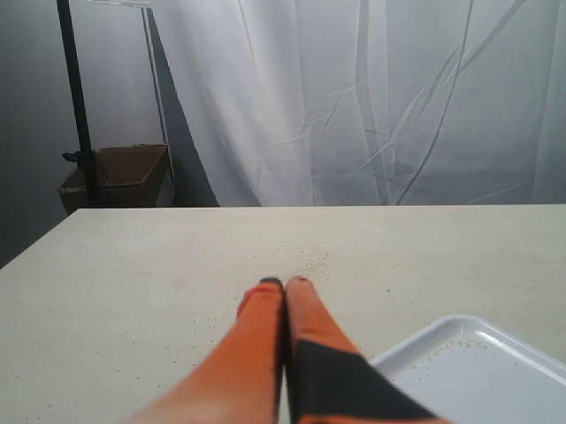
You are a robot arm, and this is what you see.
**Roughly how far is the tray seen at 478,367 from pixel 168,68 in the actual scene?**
Approximately 83.2 centimetres

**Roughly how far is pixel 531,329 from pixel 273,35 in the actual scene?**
Approximately 64.0 centimetres

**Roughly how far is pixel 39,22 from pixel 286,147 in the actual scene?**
Approximately 72.1 centimetres

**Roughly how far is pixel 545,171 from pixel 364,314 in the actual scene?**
Approximately 58.3 centimetres

